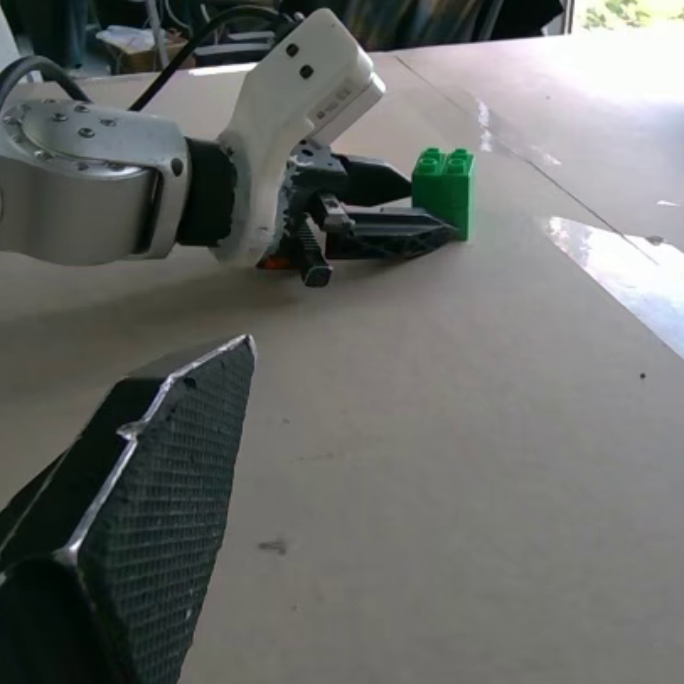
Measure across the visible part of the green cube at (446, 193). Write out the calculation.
Actual span ≈ 3.2 cm
Opposite edges: (412, 191), (473, 195)
Span in the image = √((473 − 412)² + (195 − 191)²) = 61 px
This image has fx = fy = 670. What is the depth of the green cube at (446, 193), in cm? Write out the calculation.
Distance = focal length × actual span ÷ span in the image = 670 × 3.2 ÷ 61 = 35.1 cm
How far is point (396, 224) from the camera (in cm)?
33.8
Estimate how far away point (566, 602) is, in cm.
18.8
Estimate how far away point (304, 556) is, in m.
0.201
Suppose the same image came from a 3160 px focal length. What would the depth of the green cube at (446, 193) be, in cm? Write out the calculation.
Distance = focal length × actual span ÷ span in the image = 3160 × 3.2 ÷ 61 = 165.8 cm
